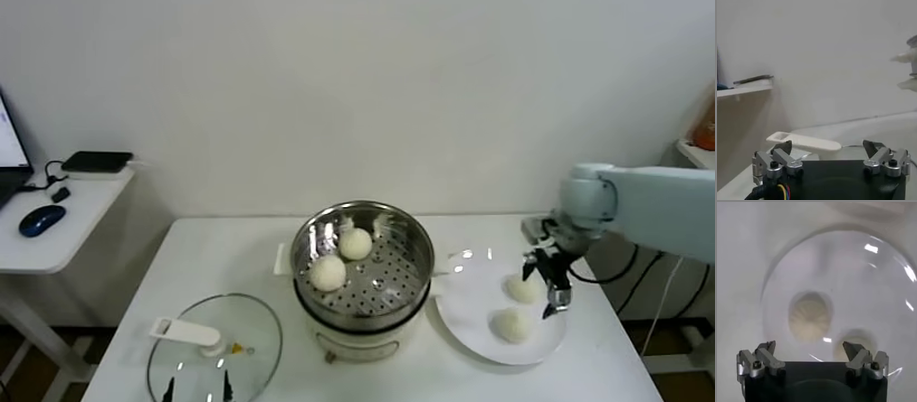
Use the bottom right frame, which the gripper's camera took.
the plate at (870, 294) camera depth = 37.7 centimetres
the surface at (836, 312) camera depth = 37.3 centimetres
the surface at (753, 298) camera depth = 35.9 centimetres
the surface at (793, 222) camera depth = 35.9 centimetres
the surface at (780, 232) camera depth = 35.8 centimetres
the surface at (814, 217) camera depth = 36.3 centimetres
